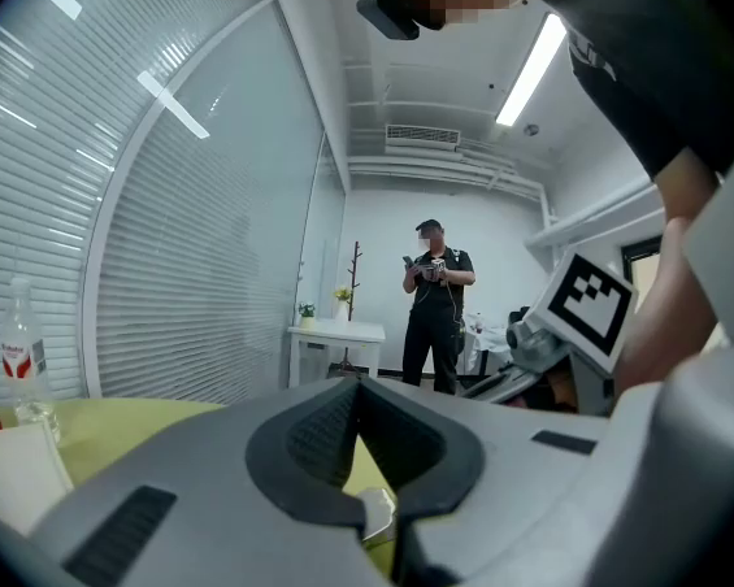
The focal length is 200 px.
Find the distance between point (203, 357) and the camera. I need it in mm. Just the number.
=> 542
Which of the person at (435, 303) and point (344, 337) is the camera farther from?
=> person at (435, 303)
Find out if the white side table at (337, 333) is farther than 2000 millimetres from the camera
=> no
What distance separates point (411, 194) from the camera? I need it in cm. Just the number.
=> 261.3
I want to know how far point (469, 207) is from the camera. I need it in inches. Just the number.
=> 101.2
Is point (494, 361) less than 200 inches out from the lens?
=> yes
